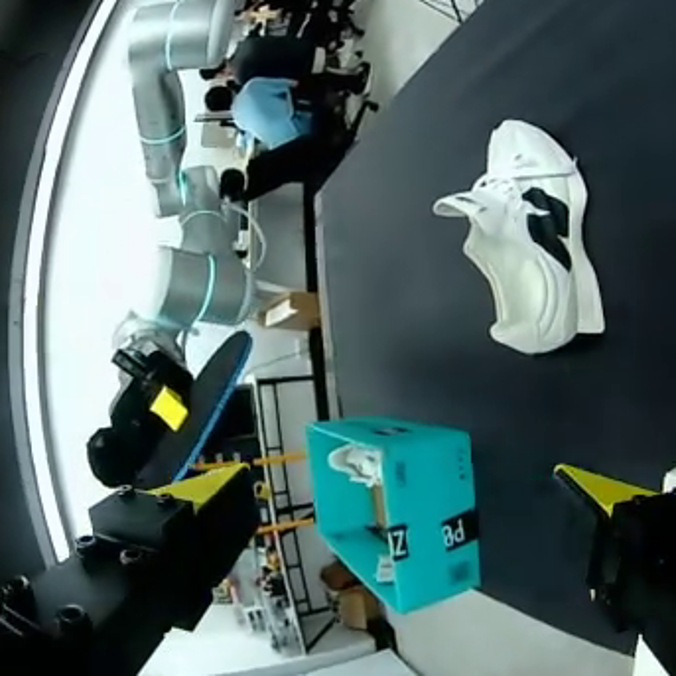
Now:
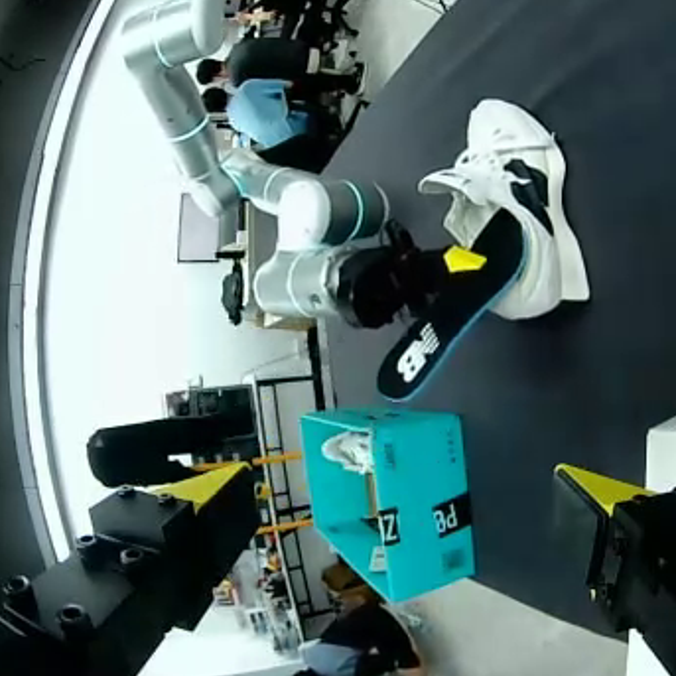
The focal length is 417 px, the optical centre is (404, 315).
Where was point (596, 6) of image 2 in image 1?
[621, 29]
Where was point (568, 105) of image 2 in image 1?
[591, 130]
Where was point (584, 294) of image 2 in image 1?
[599, 327]
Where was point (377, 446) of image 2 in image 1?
[388, 464]
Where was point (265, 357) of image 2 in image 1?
[266, 356]
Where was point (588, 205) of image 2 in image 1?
[608, 236]
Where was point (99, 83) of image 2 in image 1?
[102, 79]
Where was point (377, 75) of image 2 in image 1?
[384, 77]
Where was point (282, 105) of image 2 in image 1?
[288, 105]
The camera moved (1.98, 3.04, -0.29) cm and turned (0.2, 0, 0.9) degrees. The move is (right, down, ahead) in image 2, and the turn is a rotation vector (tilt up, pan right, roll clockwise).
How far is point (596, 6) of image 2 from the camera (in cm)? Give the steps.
Same point in image 1: (621, 29)
Lens distortion: too large to triangulate
Depth ≈ 34.9 cm
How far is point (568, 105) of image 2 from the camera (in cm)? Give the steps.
Same point in image 1: (591, 130)
Lens distortion: too large to triangulate
Depth ≈ 41.6 cm
